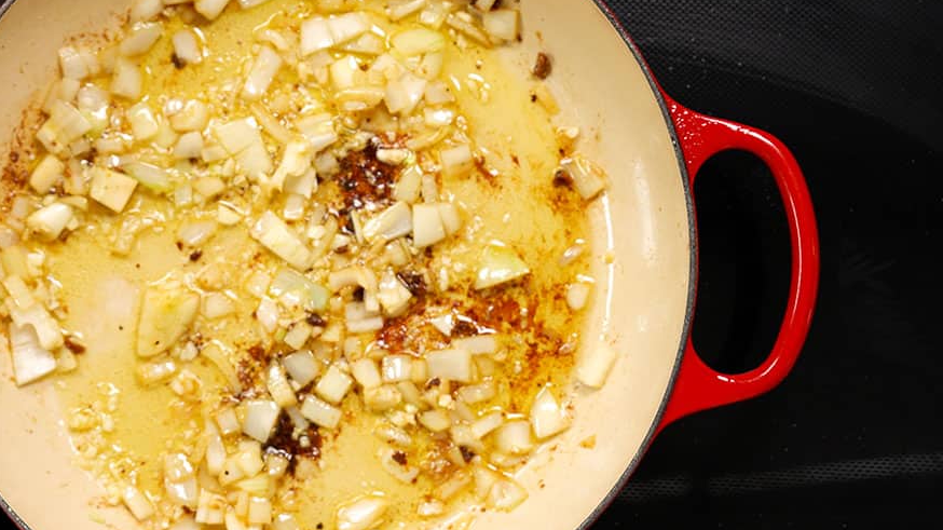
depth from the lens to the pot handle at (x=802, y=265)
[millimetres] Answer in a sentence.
From the viewpoint of this photo, the pot handle at (x=802, y=265) is 550 mm away.

